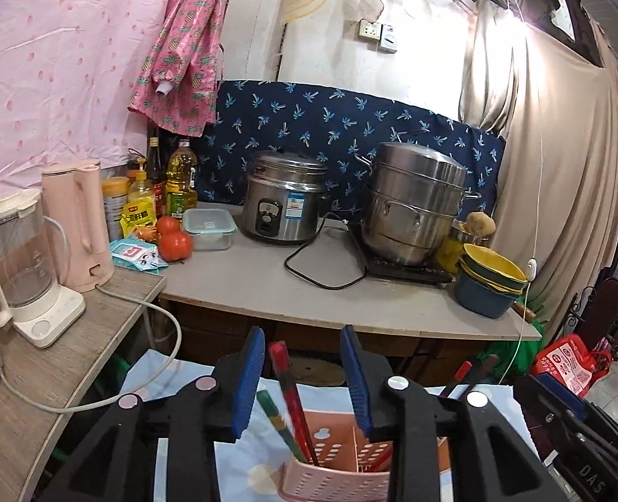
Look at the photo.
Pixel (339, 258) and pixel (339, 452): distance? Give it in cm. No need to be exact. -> 60 cm
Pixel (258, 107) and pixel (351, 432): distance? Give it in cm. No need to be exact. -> 100 cm
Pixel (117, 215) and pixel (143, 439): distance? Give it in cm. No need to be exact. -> 75 cm
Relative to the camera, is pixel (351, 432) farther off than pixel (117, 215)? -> nope
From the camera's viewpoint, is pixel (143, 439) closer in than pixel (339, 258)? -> yep
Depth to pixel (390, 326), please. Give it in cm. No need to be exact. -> 54 cm
